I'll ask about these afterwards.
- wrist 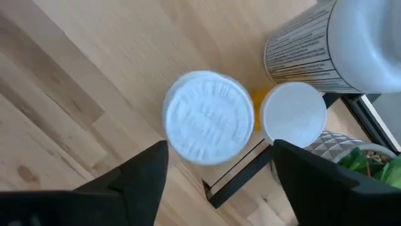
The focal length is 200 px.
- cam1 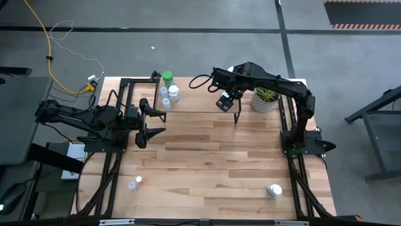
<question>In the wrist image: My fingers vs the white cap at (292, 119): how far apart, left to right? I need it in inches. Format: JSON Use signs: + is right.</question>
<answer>{"right_in": 1.7}</answer>
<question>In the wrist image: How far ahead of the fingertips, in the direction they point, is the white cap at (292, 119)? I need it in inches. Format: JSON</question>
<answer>{"value_in": 0.8}</answer>
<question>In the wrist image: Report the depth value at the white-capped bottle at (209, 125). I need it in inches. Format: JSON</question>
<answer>{"value_in": 3.9}</answer>
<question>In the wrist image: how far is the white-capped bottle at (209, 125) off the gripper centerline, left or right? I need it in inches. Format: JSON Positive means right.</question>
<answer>{"right_in": -0.3}</answer>
